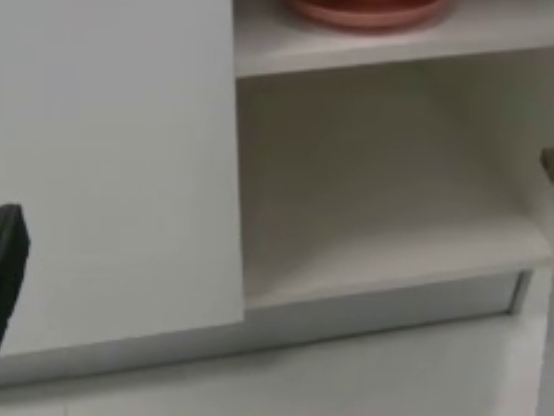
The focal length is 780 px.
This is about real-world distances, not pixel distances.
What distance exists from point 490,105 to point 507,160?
7.4cm

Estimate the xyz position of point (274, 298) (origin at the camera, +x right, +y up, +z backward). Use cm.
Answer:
(-0.2, -9.8, -83.4)

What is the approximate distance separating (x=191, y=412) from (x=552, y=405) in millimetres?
398

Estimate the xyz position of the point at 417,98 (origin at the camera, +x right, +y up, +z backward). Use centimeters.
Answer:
(19.1, 14.6, -108.1)

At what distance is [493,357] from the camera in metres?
0.895

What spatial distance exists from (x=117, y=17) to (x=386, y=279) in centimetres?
41.0

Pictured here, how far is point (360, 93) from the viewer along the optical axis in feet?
3.576

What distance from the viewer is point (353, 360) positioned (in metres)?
0.889

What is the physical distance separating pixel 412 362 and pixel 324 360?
10.1 cm

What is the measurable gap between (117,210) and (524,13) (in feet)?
1.368

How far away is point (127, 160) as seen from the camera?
26.59 inches

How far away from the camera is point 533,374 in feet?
2.887

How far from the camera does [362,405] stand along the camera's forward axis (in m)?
0.844

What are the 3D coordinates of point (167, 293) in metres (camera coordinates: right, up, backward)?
(-0.107, -0.086, -0.770)

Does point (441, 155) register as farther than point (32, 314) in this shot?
Yes

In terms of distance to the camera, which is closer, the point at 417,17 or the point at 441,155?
the point at 417,17

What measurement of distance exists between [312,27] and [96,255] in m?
0.286

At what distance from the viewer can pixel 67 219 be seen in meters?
0.692

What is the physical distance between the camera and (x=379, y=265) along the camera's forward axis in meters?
0.868

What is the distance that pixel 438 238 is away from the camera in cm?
89.6
